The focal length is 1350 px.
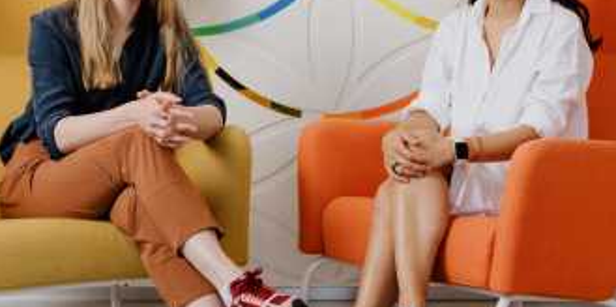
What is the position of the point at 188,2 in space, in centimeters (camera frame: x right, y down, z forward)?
(-32, -40, 359)

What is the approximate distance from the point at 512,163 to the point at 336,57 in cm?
112

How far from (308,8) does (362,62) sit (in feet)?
0.67

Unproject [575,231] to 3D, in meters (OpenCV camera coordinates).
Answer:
(0.52, 0.15, 2.65)

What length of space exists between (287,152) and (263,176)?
0.09m

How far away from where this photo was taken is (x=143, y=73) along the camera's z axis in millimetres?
3069

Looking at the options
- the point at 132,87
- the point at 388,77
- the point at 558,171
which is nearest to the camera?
the point at 558,171

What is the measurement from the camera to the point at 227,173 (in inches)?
115

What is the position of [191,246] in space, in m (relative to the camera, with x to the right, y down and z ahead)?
(-0.23, 0.18, 2.66)

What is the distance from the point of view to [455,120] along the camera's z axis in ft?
9.95

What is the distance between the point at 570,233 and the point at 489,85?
0.46 metres

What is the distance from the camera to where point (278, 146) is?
3636 millimetres

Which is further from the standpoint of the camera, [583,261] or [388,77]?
[388,77]

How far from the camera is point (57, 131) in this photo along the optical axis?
291 cm

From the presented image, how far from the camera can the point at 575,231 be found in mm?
2650

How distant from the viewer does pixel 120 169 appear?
2782 mm

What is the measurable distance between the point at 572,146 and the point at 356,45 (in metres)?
1.13

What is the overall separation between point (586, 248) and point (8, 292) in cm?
116

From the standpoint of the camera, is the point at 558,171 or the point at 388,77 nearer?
the point at 558,171

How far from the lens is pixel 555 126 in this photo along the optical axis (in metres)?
2.83

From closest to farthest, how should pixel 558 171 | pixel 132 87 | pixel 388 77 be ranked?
pixel 558 171
pixel 132 87
pixel 388 77

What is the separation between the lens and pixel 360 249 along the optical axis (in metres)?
2.88

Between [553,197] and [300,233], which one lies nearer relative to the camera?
[553,197]
